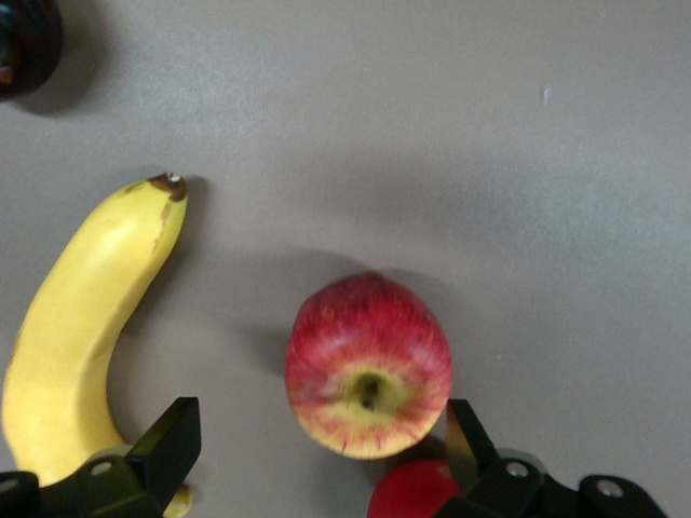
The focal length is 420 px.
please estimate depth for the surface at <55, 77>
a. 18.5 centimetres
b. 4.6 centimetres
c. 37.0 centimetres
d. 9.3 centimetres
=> a
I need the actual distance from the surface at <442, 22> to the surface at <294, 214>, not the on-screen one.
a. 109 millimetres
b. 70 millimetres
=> a
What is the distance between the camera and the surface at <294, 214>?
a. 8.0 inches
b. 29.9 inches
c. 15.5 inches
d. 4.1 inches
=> a
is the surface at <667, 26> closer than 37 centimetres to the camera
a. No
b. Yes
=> b
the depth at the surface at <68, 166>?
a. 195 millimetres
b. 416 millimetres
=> a
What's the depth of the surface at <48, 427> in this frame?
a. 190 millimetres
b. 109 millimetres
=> a
